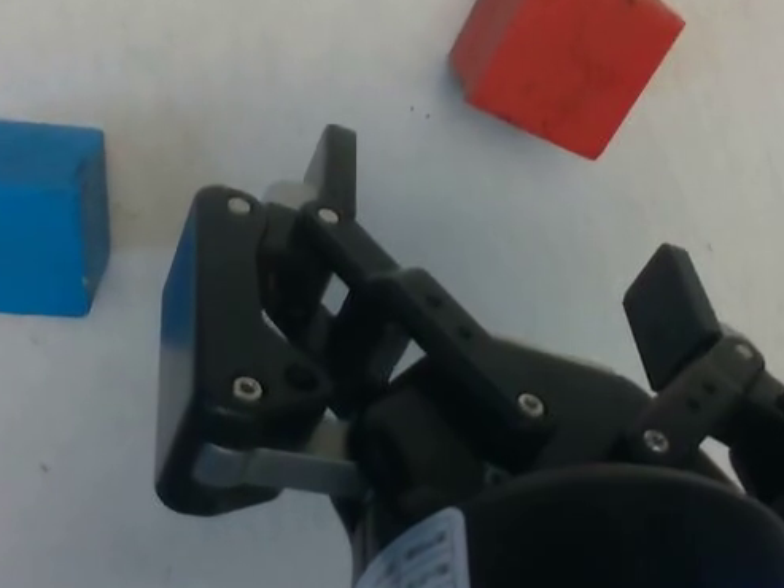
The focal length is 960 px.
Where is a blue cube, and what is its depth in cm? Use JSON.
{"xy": [15, 193], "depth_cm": 30.7}
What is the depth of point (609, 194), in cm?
37.9
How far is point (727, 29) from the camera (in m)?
0.346
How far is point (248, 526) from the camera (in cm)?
46.4
